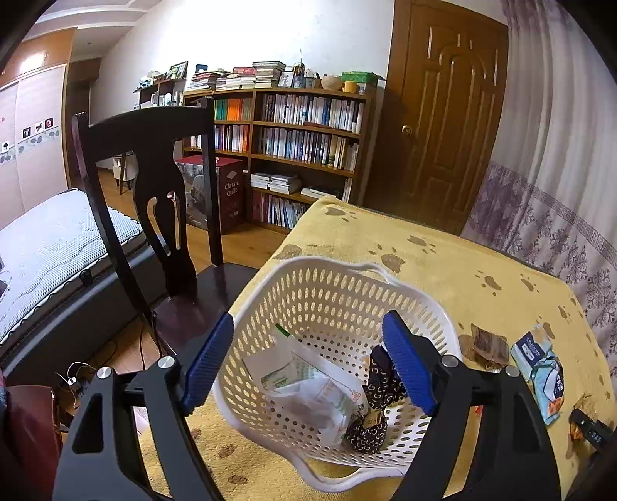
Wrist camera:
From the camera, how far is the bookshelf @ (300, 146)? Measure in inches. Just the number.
61.2
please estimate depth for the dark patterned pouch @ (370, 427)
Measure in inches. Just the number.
5.0
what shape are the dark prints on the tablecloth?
paw prints
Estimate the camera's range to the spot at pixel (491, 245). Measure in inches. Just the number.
43.2
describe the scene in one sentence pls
A gripper with blue pads reaches over a white plastic basket holding a plastic packet and a dark patterned cloth item, on a yellow paw-print tablecloth in a room with a chair, a bed and a full bookcase.
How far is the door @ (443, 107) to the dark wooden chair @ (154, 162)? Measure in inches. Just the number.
64.9
